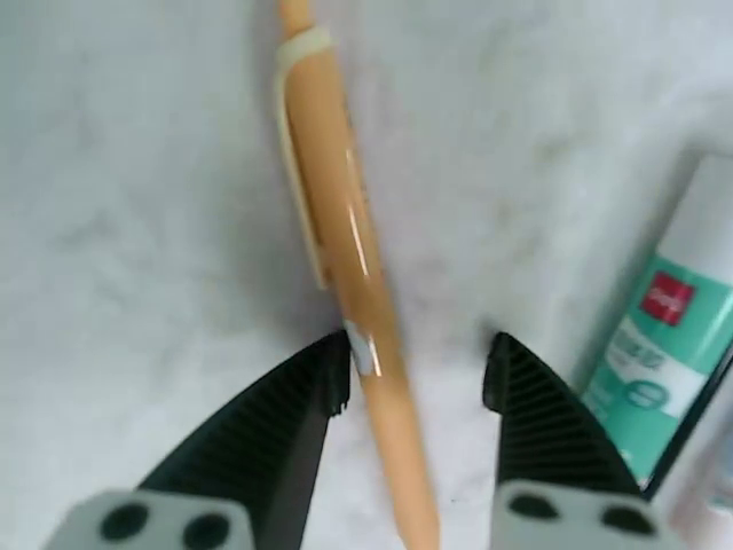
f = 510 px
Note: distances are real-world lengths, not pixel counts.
**Question:** How far is it from point (x=277, y=527) over to point (x=58, y=83)?
**Answer:** 86 mm

**Question:** depth of point (x=644, y=343)
**Answer:** 101 mm

**Question:** Quick one: depth of point (x=58, y=83)?
**Answer:** 93 mm

**Question:** Let me check the distance from point (x=39, y=234) to point (x=644, y=343).
**Answer:** 121 mm

